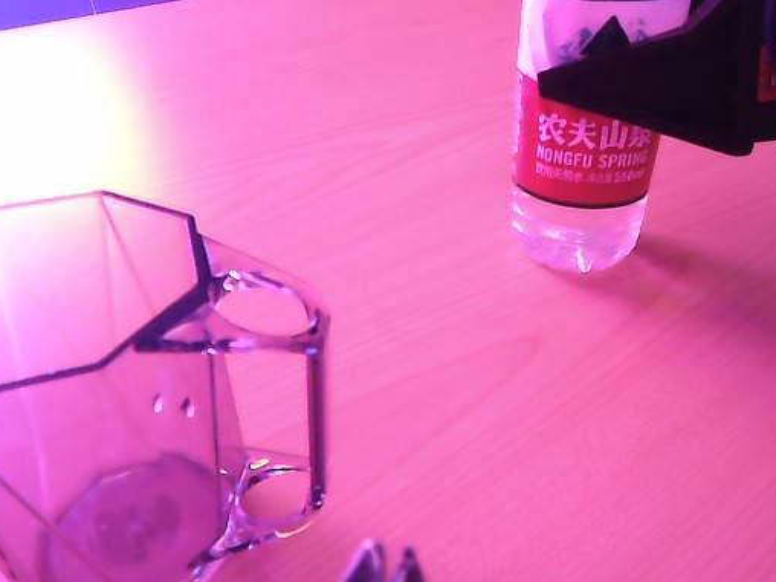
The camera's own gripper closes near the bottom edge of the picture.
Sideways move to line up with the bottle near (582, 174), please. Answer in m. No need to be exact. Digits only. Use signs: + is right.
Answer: 0.06
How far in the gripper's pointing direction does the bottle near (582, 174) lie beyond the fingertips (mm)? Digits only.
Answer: 227
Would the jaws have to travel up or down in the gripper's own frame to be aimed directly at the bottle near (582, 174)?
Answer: down
